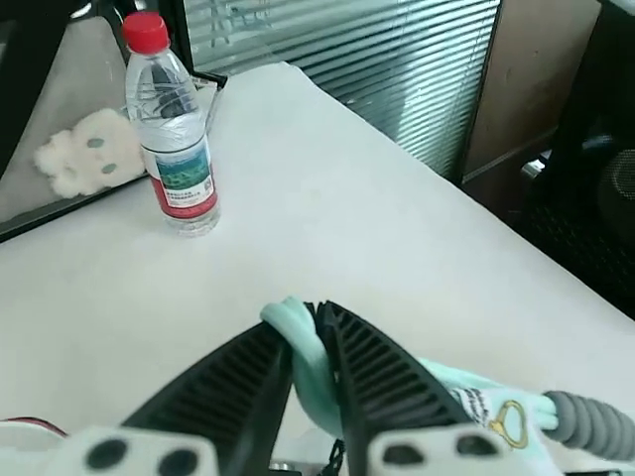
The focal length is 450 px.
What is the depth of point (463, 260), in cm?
51.6
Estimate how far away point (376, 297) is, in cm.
47.4
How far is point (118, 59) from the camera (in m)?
0.44
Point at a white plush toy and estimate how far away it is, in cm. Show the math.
Pixel: (84, 149)
Opposite edges: (74, 126), (105, 187)
Size in the image = √((105 - 74)² + (187 - 126)²) = 68 px
Actual size ≈ 6.8 cm
Distance from the camera = focal length · actual size / size in the image = 450 · 6.8 / 68 = 45.0 cm
